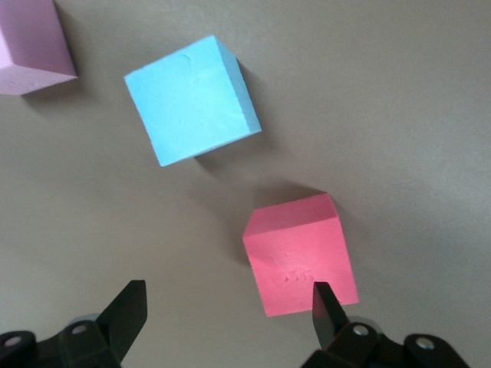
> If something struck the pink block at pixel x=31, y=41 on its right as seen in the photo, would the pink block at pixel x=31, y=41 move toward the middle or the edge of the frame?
The edge
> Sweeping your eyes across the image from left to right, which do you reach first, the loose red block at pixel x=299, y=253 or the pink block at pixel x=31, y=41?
The pink block
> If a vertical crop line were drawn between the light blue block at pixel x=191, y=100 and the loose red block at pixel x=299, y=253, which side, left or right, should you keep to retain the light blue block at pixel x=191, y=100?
Left
